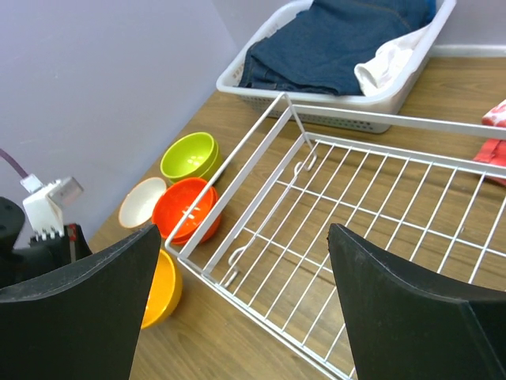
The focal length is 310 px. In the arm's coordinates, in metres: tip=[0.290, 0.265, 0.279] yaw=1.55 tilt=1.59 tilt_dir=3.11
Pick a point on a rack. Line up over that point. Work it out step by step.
Rack: at (431, 209)
Spot straight below the gripper: (357, 355)
Gap right in the picture ≈ 0.125 m
Gap up in the picture ≈ 0.148 m
Picture right, in the arm's axes = (cos(yaw), sin(yaw)) = (cos(1.55), sin(1.55)) = (0.021, 1.000)
Picture up, in the arm's axes = (-sin(yaw), cos(yaw)) = (-1.000, 0.021)
Move = gap right × picture right + gap up × picture up = 0.125 × (0.021, 1.000) + 0.148 × (-1.000, 0.021) = (-0.145, 0.128) m
New position = tip + move = (0.290, 0.265) + (-0.145, 0.128) = (0.145, 0.393) m
Length of the move = √((-0.145)² + 0.128²) = 0.193 m
Already lined up (within 0.02 m)? 0.193 ≥ 0.02, so no
